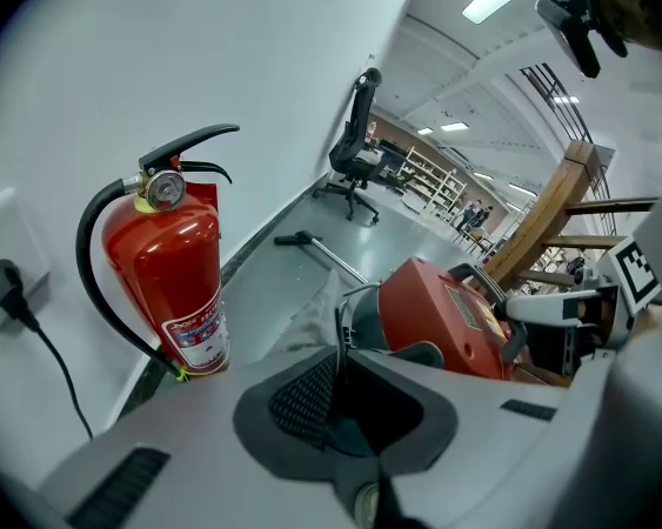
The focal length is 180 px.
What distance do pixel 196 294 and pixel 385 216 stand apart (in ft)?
6.736

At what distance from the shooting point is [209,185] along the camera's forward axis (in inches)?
7.13

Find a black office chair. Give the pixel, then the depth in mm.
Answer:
(356, 144), 1129 mm

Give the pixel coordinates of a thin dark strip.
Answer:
(342, 343)

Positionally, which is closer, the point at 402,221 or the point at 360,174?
the point at 360,174

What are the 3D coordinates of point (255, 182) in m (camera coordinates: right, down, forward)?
(-0.233, -0.252, 0.499)

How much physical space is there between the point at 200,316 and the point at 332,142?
5.574ft

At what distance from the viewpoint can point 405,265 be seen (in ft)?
0.670

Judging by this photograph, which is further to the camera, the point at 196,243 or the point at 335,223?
the point at 335,223

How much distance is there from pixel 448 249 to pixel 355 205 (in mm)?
1620

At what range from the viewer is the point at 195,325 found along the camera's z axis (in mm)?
193

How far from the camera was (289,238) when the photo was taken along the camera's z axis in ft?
2.752

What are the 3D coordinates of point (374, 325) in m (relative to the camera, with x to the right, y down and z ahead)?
(0.050, 0.070, 0.195)

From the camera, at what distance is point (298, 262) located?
774mm

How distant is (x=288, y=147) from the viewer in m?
0.605

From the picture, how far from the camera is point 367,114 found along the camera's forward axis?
1012 mm

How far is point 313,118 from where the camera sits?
2.209 feet

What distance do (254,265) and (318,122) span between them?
0.777 meters

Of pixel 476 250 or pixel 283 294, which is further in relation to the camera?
pixel 476 250
